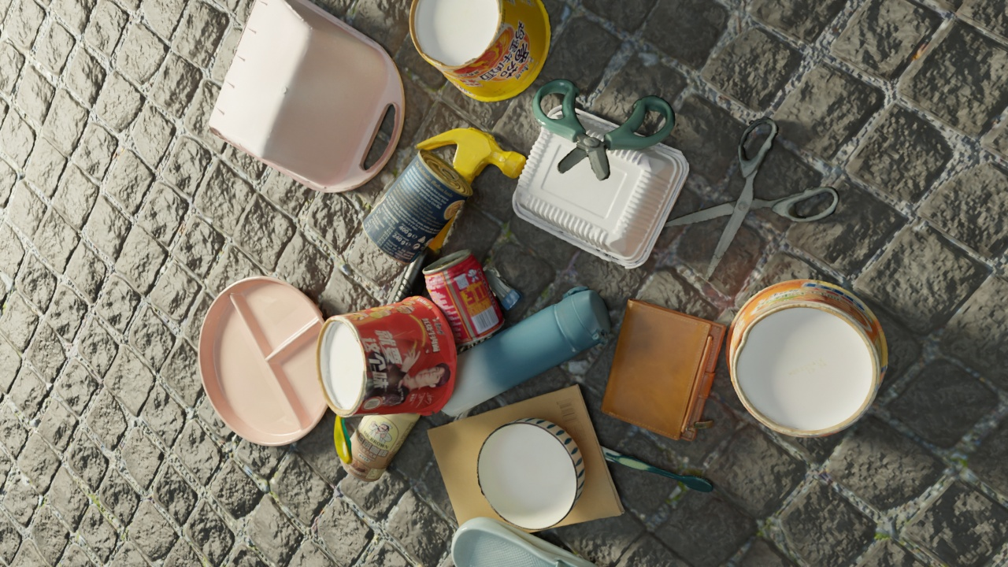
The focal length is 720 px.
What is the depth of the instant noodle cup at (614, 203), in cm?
77.4
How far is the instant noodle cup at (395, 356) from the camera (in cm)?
79.5
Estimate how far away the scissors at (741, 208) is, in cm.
73.7
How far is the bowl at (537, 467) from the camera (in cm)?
78.6
